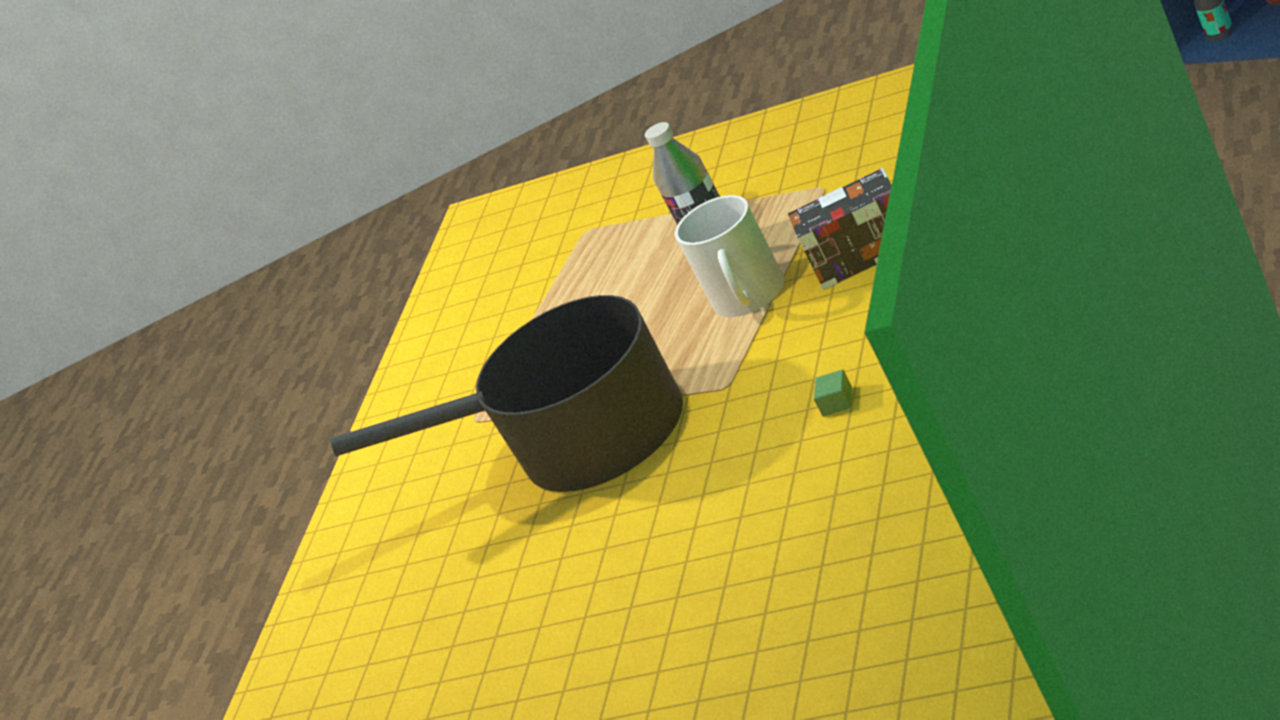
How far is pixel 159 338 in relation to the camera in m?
5.232

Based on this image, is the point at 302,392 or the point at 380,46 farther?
the point at 380,46

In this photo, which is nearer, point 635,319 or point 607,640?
point 607,640

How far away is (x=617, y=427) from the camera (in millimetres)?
2531

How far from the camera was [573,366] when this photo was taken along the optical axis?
2.704 meters

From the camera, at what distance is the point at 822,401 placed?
2469mm

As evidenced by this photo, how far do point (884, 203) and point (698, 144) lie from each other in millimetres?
514

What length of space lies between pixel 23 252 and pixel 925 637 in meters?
3.471

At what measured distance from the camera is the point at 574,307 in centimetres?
266.5

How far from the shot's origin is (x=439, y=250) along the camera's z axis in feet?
10.448

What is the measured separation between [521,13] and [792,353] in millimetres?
2644

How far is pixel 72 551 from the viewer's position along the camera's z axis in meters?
4.632

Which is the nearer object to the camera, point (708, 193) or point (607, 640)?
point (607, 640)

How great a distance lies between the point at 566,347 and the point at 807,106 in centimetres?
55.6

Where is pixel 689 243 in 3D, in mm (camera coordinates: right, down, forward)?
(55, -130, 2668)

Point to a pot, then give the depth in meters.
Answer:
[552, 373], 2.699 meters

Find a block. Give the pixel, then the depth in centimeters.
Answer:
(832, 392), 246.2 centimeters

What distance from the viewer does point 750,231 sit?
105.16 inches

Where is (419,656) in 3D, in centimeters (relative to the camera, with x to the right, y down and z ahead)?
(-22.7, 30.6, 246.0)
